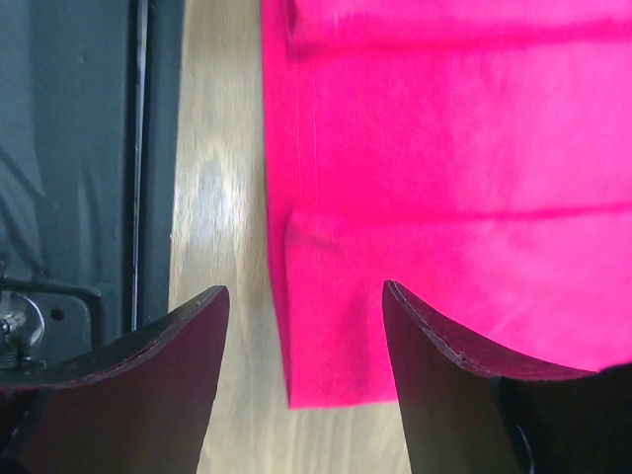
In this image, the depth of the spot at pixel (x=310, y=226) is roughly 175 millimeters.
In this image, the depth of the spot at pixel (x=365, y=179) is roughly 172 millimeters.
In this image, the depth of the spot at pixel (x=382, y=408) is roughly 198 millimeters.
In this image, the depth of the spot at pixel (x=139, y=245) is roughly 183 millimeters.
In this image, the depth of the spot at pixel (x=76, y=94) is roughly 165 millimeters.
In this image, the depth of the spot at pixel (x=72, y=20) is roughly 159 millimeters.
